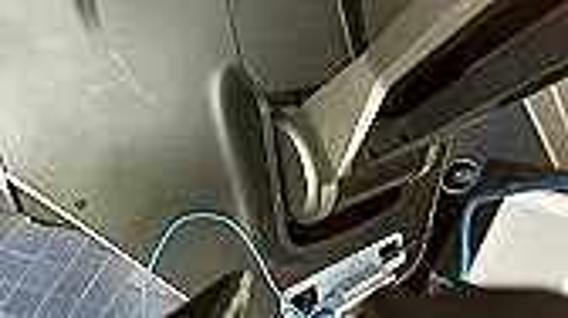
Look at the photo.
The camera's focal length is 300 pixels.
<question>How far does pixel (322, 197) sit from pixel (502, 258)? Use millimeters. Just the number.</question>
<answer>792</answer>
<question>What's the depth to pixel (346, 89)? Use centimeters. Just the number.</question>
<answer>23.5</answer>
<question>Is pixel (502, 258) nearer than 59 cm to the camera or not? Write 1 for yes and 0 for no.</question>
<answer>0</answer>
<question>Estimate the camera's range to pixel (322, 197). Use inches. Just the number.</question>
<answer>11.2</answer>
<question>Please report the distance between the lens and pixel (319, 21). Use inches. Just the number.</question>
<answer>15.9</answer>
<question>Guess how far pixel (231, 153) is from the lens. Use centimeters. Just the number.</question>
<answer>31.8</answer>
